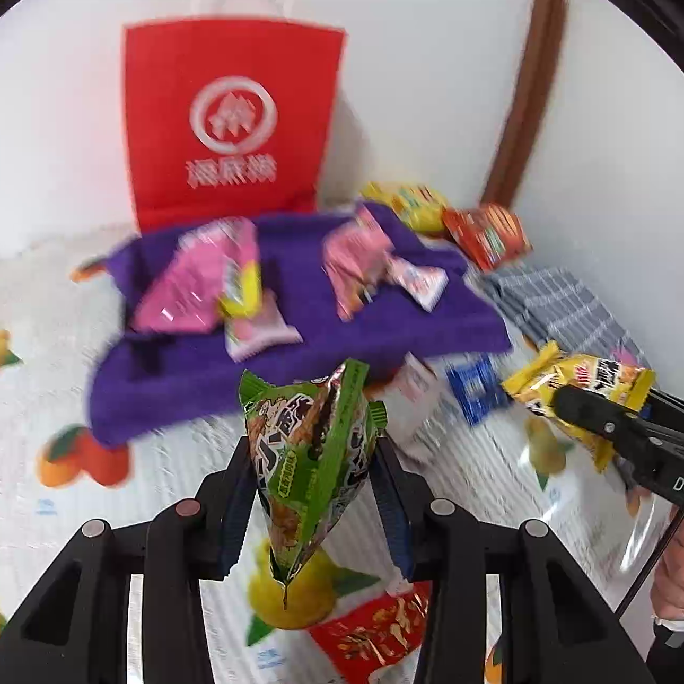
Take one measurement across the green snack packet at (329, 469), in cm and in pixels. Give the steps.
Actual size ≈ 3.6 cm
Edge pixels: (256, 482), (370, 462)
Size in pixels = √((370 − 256)² + (482 − 462)²) = 116 px
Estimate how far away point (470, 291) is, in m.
0.31
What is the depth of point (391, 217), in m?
0.39
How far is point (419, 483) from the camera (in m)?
0.08
